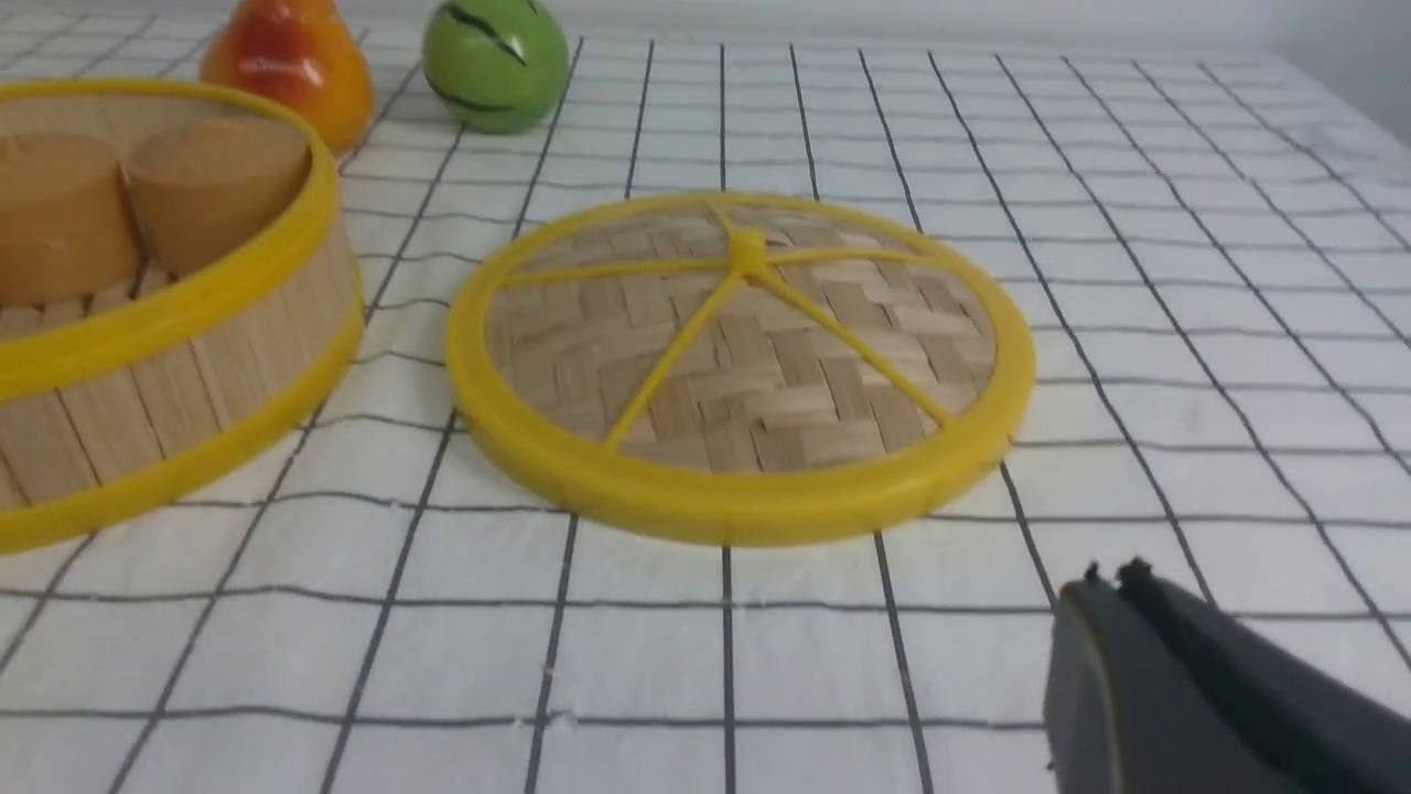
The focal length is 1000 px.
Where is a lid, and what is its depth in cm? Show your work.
Location: (738, 364)
Edges: (449, 369), (1034, 369)
Apparent span = 1034 - 449 = 585 px
True span ≈ 21.0 cm
Depth = focal length · true span / apparent span = 1000 · 21.0 / 585 = 35.9 cm
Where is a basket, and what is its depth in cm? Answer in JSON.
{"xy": [164, 374], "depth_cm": 30.0}
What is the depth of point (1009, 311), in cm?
39.6
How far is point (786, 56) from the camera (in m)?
0.692
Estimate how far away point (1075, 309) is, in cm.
43.4
